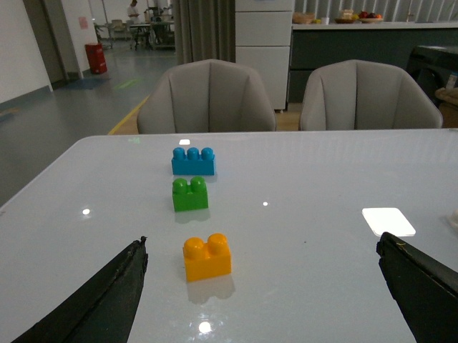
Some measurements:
The orange-yellow two-stud plastic block is roughly 61 millimetres across.
